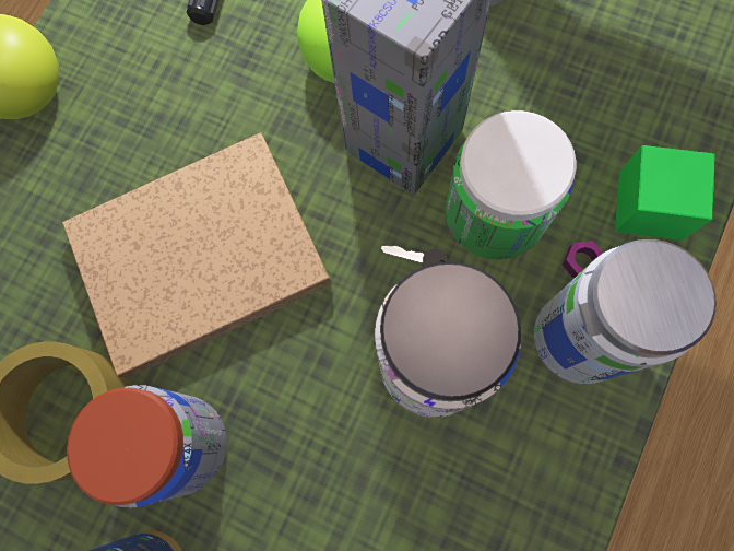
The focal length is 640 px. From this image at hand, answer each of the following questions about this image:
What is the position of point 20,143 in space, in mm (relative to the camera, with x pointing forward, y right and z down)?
(548, -302, -115)

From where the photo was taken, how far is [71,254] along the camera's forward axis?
1.706 ft

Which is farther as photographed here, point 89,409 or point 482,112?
point 482,112

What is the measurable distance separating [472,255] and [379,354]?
178 millimetres

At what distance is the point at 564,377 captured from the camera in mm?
469

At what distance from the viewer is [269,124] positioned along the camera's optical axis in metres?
0.542

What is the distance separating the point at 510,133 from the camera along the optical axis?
42.3 cm

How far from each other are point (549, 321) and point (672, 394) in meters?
0.885

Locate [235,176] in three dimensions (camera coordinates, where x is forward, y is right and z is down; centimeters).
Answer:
(50.8, -10.5, -7.9)

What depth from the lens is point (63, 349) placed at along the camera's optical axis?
1.480 ft

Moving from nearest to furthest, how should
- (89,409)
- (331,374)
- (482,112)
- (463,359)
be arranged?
1. (463,359)
2. (89,409)
3. (331,374)
4. (482,112)

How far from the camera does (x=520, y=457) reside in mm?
467

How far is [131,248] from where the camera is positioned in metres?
0.496

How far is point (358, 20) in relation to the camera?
345 millimetres

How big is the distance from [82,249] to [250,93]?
0.192m

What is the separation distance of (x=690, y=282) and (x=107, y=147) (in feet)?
1.493

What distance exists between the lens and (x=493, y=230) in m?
0.438

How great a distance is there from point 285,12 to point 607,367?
1.324ft

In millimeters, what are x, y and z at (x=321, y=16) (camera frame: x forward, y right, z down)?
(485, -34, -195)

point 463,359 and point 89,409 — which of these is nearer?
point 463,359

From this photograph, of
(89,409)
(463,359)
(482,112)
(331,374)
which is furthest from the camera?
(482,112)

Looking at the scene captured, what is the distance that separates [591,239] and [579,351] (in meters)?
0.140
